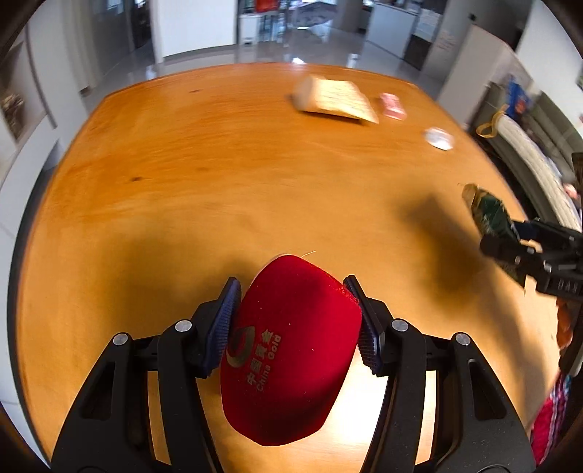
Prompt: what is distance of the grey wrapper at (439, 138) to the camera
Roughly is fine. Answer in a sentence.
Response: The distance from the camera to the grey wrapper at (439, 138) is 277 millimeters.

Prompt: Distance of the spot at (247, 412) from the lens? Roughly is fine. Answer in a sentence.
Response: Relative to the camera, the spot at (247, 412) sits at a depth of 66 millimeters.

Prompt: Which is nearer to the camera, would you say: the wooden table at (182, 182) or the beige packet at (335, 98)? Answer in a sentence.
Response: Of the two, the wooden table at (182, 182) and the beige packet at (335, 98), the one nearest the camera is the wooden table.

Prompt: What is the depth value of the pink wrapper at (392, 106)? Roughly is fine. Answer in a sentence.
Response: Relative to the camera, the pink wrapper at (392, 106) sits at a depth of 296 millimeters.

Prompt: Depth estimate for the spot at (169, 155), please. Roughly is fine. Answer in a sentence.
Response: The spot at (169, 155) has a depth from the camera of 202 millimeters.

